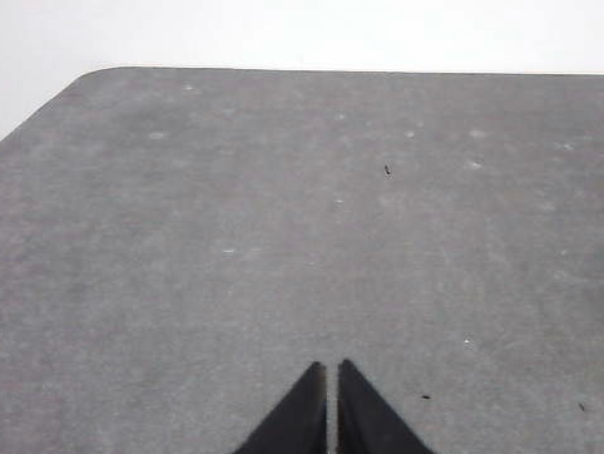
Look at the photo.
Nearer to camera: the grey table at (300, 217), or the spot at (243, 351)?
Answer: spot at (243, 351)
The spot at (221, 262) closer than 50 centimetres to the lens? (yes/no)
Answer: yes
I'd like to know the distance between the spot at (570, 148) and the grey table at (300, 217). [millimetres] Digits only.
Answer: 274
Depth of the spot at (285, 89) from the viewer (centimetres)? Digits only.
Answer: 65.8
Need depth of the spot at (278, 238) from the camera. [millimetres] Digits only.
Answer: 388
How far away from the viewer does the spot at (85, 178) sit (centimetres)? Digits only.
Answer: 46.7
